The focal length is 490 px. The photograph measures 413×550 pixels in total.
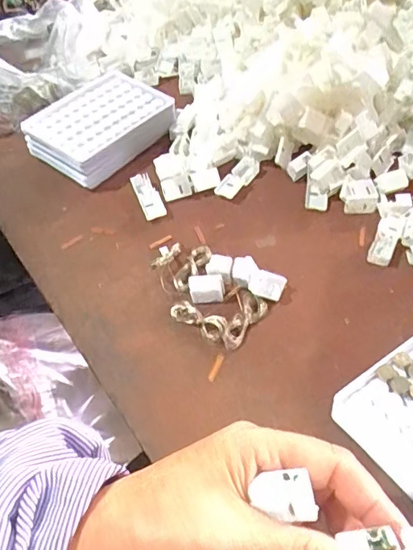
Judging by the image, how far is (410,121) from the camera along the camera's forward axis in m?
0.500

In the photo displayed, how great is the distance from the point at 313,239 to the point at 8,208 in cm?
29.1

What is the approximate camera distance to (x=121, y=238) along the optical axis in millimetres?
448

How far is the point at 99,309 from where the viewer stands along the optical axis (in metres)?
0.402

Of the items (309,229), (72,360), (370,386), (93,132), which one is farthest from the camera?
(72,360)

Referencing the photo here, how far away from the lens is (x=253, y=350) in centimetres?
36.8

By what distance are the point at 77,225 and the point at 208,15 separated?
13.22 inches

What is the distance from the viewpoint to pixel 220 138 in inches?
18.94

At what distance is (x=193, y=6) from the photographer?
2.020 feet

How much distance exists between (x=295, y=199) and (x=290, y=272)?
0.092 metres

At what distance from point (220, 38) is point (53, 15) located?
0.212 metres

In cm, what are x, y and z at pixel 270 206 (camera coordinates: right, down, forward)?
(6.0, -6.4, 46.4)

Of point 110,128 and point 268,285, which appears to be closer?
point 268,285

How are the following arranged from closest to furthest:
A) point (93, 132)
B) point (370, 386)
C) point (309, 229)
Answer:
point (370, 386) → point (309, 229) → point (93, 132)

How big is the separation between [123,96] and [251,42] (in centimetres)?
14.8

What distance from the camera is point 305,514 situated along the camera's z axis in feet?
0.696

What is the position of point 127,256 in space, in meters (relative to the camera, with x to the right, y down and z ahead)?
(-0.070, -0.016, 0.433)

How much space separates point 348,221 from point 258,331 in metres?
0.146

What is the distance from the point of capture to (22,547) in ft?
0.694

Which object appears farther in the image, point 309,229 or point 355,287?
point 309,229

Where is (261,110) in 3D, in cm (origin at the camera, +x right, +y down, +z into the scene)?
(5.2, -15.7, 47.3)

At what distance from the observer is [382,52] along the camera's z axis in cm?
47.5

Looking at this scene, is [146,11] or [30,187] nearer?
[30,187]
